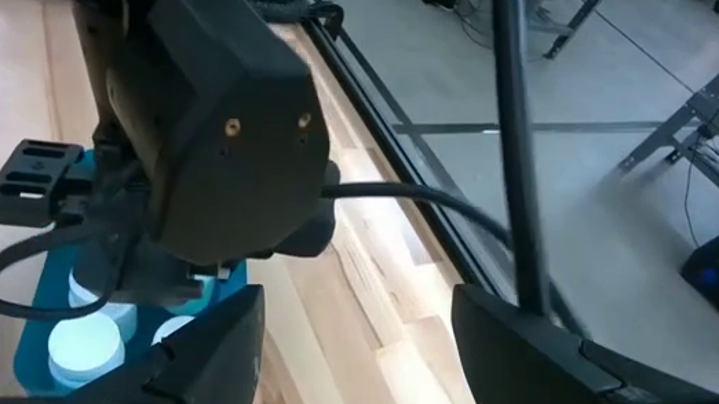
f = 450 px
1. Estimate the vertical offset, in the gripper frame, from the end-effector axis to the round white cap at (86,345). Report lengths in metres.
Down by 0.089 metres.
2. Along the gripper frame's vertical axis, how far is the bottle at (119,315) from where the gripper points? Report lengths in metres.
Down by 0.091 metres.
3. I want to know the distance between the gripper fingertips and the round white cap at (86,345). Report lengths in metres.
Roughly 0.202 metres.
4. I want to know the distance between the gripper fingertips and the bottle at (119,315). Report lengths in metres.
Roughly 0.222 metres.
